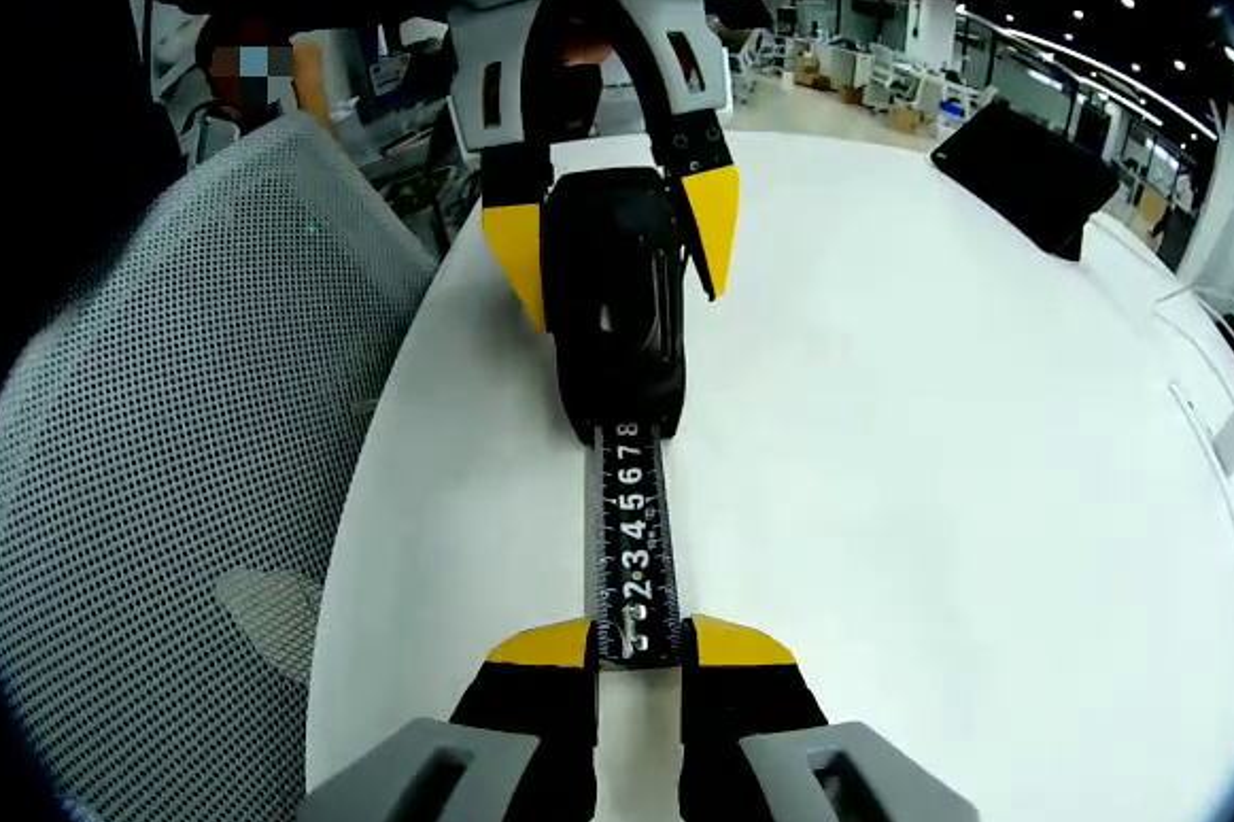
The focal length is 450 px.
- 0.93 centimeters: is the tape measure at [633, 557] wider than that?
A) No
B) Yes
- B
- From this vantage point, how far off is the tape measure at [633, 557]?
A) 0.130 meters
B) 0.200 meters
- A
